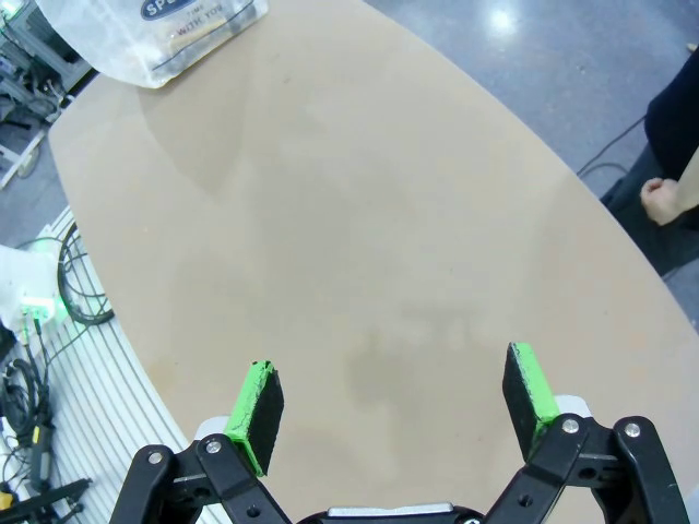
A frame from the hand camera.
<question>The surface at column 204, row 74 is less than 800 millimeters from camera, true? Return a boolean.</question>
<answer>True</answer>
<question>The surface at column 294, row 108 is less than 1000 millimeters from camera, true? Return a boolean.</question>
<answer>True</answer>
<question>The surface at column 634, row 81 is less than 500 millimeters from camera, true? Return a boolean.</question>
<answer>False</answer>
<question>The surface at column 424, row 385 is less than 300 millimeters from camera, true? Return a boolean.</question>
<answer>False</answer>
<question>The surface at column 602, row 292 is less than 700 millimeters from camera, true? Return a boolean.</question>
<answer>True</answer>
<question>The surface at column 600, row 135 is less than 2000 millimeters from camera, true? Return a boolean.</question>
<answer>True</answer>
